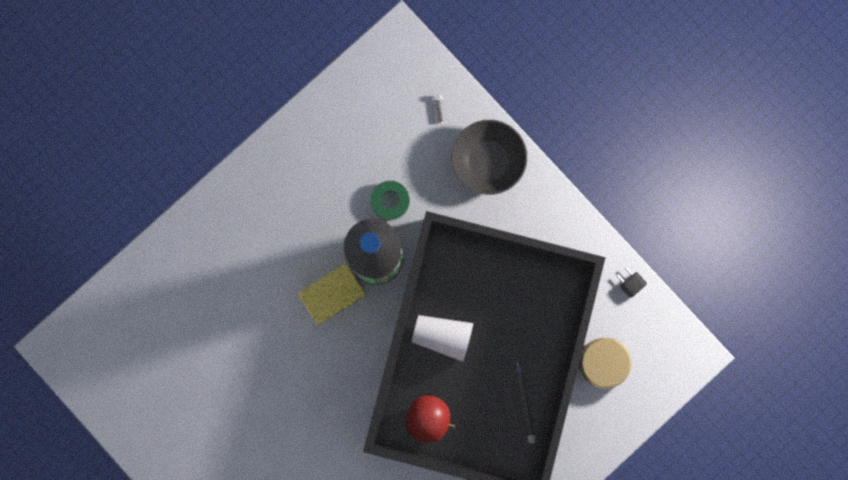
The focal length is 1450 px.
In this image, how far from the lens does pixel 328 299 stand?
241.3 cm

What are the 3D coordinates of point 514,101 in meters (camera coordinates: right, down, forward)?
(0.208, -0.318, 3.320)

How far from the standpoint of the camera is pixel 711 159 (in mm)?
3306

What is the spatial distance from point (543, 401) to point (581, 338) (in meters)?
0.164

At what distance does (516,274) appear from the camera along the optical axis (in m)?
2.445

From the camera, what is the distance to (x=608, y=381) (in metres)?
2.396

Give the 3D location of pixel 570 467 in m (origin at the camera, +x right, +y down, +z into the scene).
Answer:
(0.245, 0.380, 2.418)

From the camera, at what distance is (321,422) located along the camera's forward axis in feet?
7.963

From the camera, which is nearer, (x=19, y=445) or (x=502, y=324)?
(x=502, y=324)

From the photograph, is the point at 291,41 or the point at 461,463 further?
the point at 291,41

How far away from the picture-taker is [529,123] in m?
3.315

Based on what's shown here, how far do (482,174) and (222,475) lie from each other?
669 mm

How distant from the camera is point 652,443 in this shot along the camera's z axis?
3247 millimetres

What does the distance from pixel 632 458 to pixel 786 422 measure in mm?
356

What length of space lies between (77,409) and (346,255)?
575 millimetres

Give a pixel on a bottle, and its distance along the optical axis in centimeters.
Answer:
[374,251], 214.4 centimeters

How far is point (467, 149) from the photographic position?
2459mm

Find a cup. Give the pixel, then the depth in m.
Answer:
[443,336], 2.376 m
